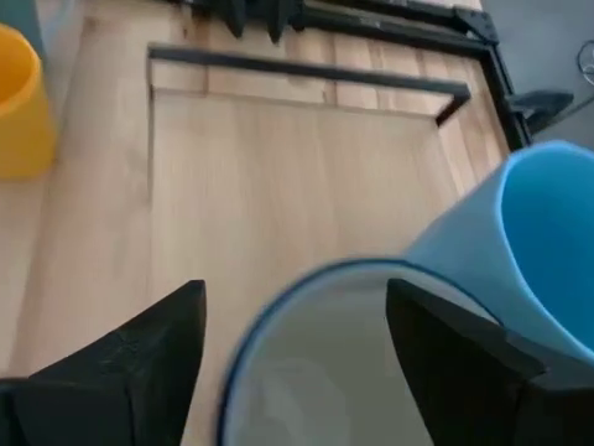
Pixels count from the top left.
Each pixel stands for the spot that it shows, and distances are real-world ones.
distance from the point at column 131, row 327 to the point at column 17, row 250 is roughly 12 inches
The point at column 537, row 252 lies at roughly 8 inches from the camera.
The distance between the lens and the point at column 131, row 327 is 3 inches.
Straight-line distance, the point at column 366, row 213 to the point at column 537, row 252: 3 inches.
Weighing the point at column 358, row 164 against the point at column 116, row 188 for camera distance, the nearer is the point at column 358, row 164.
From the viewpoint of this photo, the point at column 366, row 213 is 10 inches away.
